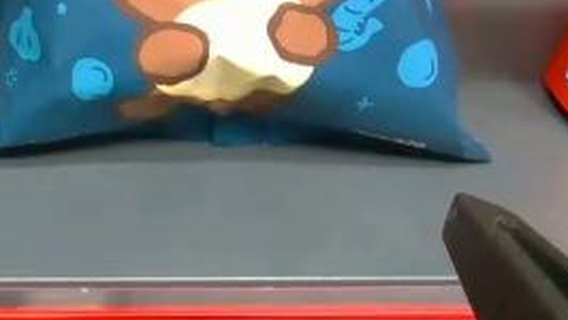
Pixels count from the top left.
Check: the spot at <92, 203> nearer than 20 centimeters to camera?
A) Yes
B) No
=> B
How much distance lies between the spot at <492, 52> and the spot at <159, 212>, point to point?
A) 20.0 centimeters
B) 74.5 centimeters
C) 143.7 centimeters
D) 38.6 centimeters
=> A
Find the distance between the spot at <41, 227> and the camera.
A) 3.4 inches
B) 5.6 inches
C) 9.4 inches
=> C
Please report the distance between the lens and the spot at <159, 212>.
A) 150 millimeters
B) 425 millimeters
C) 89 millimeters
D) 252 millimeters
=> D
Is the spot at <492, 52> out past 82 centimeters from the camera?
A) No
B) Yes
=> A
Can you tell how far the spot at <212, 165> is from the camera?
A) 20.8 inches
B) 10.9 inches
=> B
